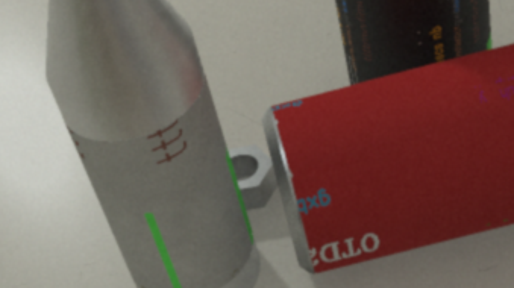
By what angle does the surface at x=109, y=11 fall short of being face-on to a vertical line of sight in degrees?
69°.
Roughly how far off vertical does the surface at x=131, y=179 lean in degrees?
0°.
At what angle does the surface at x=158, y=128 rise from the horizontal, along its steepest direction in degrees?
89°.
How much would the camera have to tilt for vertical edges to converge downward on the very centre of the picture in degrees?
48°.
